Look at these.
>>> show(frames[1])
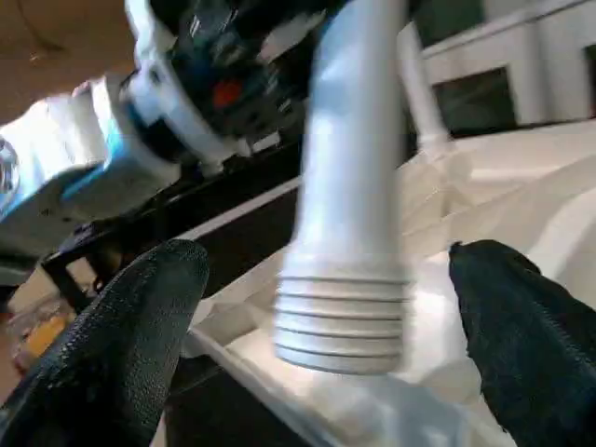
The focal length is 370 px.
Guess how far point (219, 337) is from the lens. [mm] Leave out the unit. 364
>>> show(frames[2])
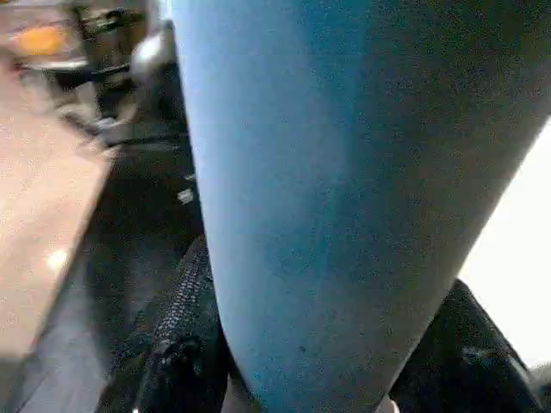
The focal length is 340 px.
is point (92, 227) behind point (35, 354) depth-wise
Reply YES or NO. YES
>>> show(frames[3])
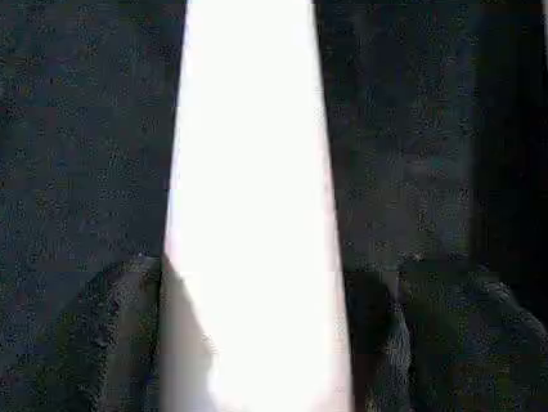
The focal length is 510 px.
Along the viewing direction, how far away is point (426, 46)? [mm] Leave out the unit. 166
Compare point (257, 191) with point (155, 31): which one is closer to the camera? point (257, 191)
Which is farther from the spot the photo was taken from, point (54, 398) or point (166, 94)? point (166, 94)
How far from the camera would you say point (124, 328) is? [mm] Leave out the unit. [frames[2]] 148
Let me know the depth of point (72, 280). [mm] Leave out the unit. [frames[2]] 162
